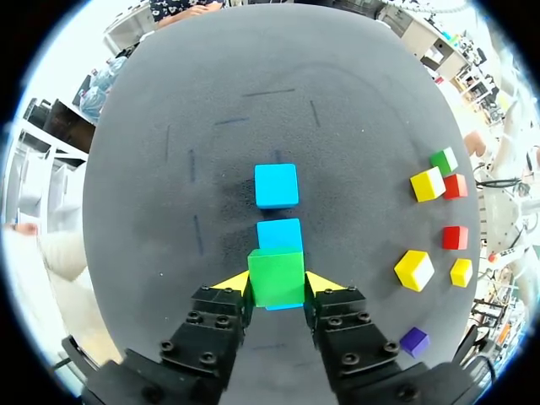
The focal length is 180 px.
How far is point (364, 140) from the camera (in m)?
0.167
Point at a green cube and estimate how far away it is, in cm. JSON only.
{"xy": [276, 269], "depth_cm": 9.3}
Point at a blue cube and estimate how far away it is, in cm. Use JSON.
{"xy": [276, 183], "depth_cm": 12.6}
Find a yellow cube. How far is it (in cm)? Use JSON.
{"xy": [415, 270], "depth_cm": 12.3}
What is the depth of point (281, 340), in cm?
14.0
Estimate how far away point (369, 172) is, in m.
0.163
